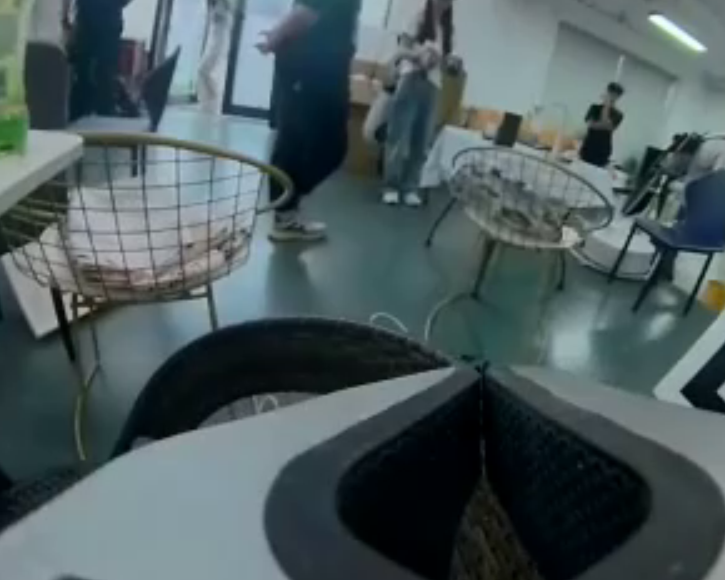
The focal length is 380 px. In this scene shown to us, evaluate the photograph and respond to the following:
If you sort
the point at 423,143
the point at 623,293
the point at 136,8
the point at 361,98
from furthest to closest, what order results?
the point at 136,8, the point at 361,98, the point at 423,143, the point at 623,293

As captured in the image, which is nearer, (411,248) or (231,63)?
(411,248)

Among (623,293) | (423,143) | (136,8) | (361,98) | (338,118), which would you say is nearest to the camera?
(338,118)

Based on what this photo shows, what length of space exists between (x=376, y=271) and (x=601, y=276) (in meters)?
1.32

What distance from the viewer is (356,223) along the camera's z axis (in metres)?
2.12

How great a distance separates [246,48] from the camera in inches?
146.17

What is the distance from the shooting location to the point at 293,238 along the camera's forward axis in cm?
184.7

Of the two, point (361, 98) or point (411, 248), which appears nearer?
point (411, 248)

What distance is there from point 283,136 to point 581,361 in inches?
59.14

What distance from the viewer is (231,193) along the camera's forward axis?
7.212 feet

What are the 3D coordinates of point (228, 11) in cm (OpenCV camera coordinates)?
(-161.7, -280.7, 338.5)

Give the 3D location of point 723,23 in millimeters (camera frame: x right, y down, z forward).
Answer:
(3900, -2765, 2192)

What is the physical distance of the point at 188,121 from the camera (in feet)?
11.69

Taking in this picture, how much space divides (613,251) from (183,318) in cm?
208.1

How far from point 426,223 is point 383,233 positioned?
1.190 ft

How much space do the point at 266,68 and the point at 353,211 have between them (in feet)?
9.11

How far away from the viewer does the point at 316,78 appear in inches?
52.62

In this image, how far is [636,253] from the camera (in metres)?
1.77

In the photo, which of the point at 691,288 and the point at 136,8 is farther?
the point at 136,8

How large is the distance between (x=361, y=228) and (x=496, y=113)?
2998 millimetres

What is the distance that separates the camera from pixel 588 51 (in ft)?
12.67

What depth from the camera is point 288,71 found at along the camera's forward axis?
4.401 feet

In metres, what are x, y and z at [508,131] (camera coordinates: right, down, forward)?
(0.570, -0.623, 1.329)
